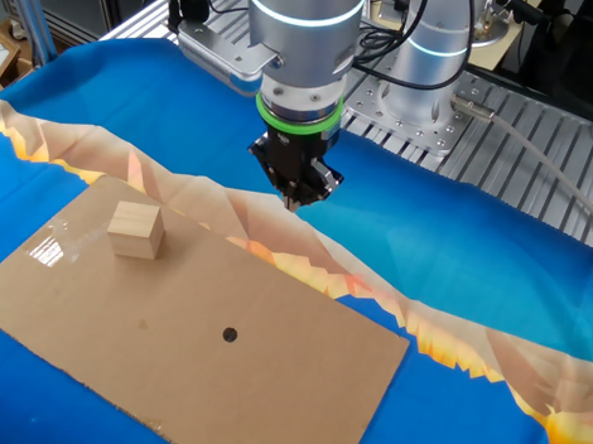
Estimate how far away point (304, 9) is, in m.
0.44
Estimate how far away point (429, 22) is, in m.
0.98
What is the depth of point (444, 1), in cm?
94.1
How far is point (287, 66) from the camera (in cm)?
49.6
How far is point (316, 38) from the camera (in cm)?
47.5
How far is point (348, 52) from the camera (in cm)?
50.9
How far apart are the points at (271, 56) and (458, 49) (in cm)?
61.0
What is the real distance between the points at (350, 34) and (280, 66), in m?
0.07
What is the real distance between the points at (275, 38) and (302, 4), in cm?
4.5
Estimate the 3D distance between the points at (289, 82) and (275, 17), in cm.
6.6
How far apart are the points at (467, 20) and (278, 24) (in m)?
0.60
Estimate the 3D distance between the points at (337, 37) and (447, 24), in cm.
55.4
